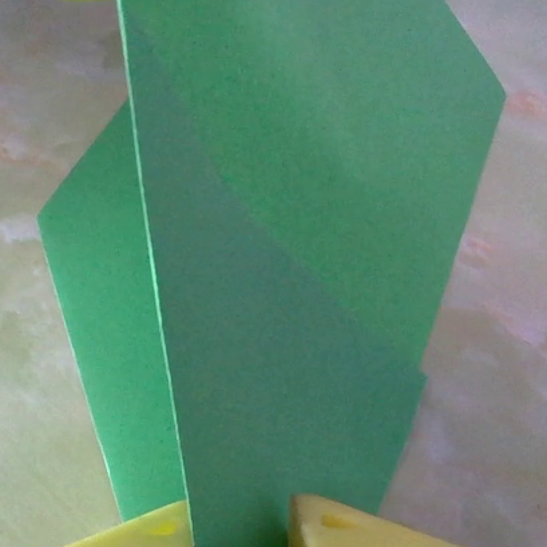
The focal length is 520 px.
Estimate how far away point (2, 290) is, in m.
0.120
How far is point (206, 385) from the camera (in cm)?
8.5
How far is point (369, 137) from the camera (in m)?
0.125
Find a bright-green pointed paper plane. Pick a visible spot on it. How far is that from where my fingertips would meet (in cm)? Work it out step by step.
Where the fingertips would meet: at (248, 521), depth: about 9.3 cm
Bright-green pointed paper plane: at (252, 237), depth: about 10.5 cm
Ahead = object depth - fingertip depth = 10.5 - 9.3 = 1.2 cm
Right of the fingertips: about 0.1 cm
Down from the fingertips: about -5.3 cm
Total distance = sqrt(ahead^2 + right^2 + down^2) = sqrt(1.2^2 + 0.1^2 + (-5.3)^2) = 5.4 cm
